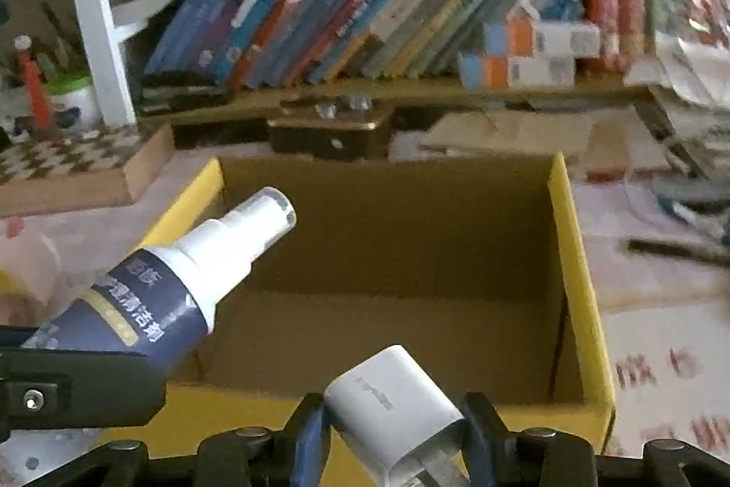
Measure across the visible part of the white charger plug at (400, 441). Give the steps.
Real size ≈ 2.6 cm
Endpoints: (365, 469), (453, 402)
Size in pixels = √((453 − 365)² + (469 − 402)²) = 111 px
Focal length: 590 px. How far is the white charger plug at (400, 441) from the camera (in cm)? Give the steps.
Depth = focal length × real size ÷ size in pixels = 590 × 2.6 ÷ 111 = 13.8 cm
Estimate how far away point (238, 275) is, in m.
0.17
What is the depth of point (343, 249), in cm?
42.1
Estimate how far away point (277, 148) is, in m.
0.64
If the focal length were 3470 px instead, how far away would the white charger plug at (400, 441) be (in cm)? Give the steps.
Depth = focal length × real size ÷ size in pixels = 3470 × 2.6 ÷ 111 = 81.3 cm
